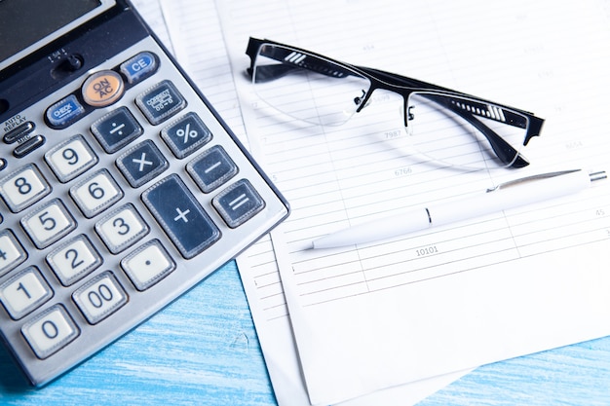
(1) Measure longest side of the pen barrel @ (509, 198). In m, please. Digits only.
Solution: 0.072
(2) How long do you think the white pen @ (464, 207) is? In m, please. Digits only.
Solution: 0.134
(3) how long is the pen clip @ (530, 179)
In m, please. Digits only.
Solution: 0.044
